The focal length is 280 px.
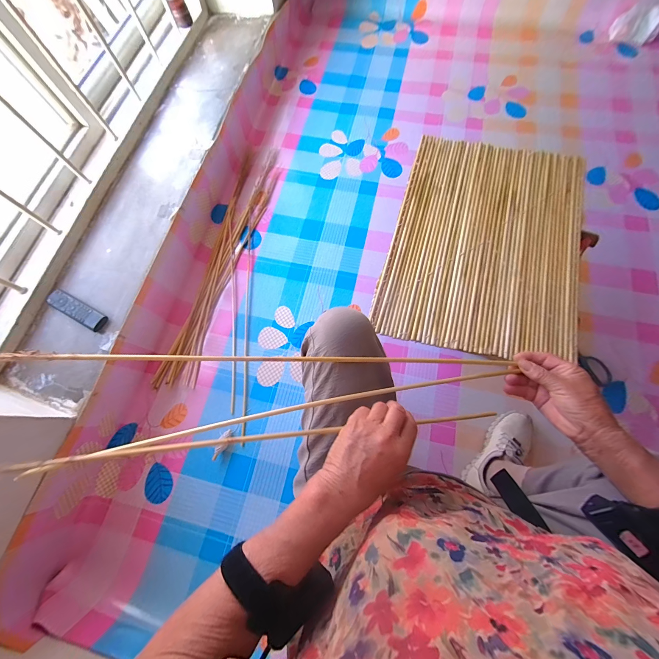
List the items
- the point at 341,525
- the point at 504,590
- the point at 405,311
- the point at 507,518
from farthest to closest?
1. the point at 405,311
2. the point at 507,518
3. the point at 341,525
4. the point at 504,590

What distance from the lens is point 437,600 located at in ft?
0.61

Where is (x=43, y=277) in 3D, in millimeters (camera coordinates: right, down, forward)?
(-700, -126, 684)

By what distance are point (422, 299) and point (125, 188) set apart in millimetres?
866

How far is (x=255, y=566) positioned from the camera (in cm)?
24.0

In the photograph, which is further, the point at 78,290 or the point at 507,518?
the point at 78,290

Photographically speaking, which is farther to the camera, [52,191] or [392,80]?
[392,80]

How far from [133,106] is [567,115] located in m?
1.44

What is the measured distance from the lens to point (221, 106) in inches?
33.64

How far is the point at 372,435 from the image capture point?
295 millimetres

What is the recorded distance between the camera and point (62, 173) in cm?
69.5

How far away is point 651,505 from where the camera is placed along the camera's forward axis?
28.7cm

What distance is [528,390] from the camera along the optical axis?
393mm

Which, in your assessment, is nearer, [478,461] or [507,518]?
[507,518]

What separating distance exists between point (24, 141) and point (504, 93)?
55.90 inches

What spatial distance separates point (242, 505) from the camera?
0.67 metres

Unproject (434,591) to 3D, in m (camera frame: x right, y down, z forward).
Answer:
(0.072, 0.180, 0.192)

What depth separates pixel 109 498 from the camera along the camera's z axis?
27.04 inches

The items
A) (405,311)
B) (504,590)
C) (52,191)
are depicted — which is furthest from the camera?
(52,191)

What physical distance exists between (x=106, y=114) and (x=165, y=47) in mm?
319

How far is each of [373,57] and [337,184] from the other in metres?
0.61

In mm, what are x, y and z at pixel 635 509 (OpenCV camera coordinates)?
(325, 191, 297)

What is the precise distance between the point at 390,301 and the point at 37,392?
0.79 m
